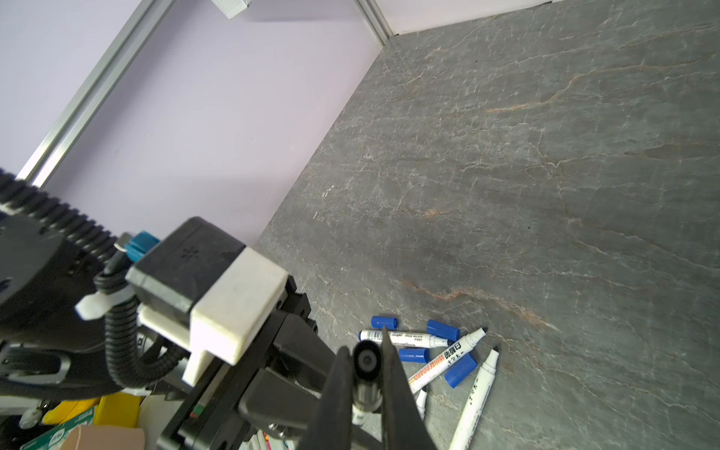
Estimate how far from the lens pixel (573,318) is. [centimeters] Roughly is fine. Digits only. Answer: 23
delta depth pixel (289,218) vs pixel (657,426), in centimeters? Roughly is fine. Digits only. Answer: 43
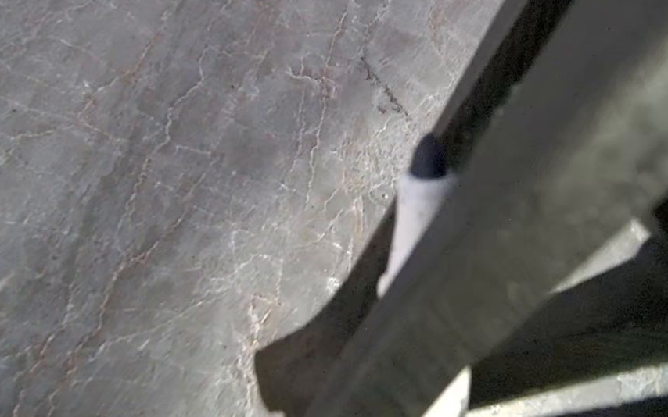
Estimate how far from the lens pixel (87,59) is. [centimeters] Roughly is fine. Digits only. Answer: 21
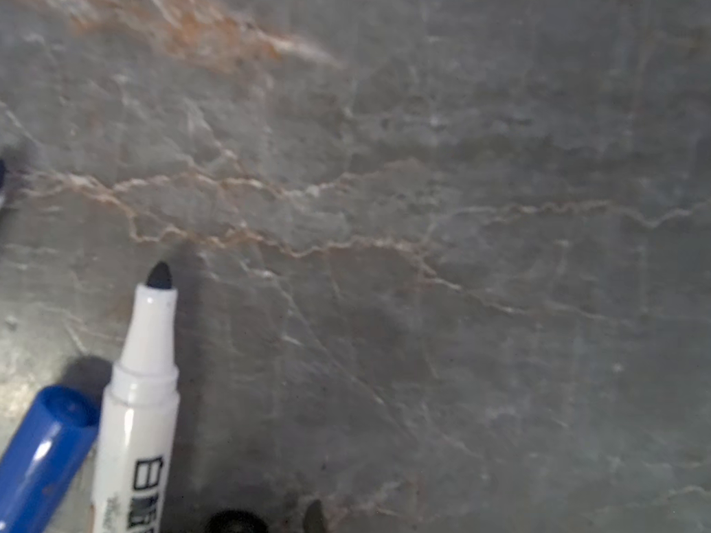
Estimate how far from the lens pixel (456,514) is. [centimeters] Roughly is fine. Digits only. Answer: 10
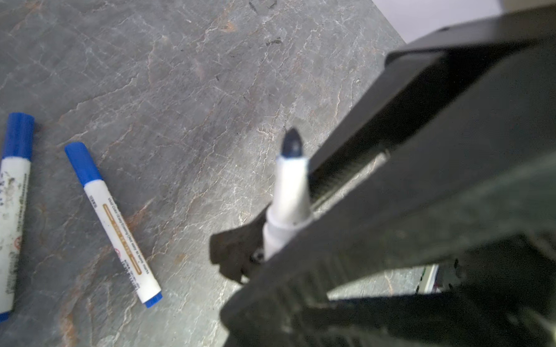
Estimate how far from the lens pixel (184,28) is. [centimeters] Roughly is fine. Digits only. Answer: 25
